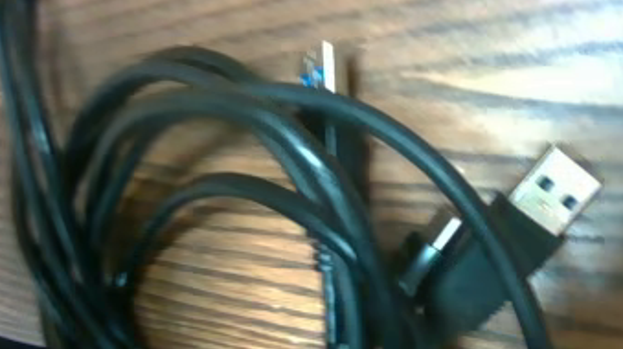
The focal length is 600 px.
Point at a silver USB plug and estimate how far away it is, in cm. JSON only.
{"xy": [555, 191], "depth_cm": 11.5}
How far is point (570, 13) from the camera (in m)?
0.112
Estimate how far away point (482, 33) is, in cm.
11.9
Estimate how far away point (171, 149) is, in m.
0.157
